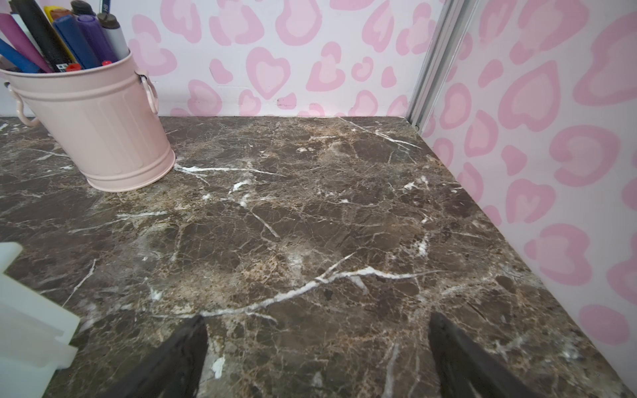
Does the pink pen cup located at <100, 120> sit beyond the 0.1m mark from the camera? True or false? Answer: True.
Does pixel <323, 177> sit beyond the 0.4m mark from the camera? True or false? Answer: False.
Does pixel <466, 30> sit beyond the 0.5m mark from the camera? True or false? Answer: False.
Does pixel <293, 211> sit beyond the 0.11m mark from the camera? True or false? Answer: True.
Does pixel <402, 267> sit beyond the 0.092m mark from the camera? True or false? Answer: True.
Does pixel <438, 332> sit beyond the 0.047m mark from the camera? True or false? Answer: True.
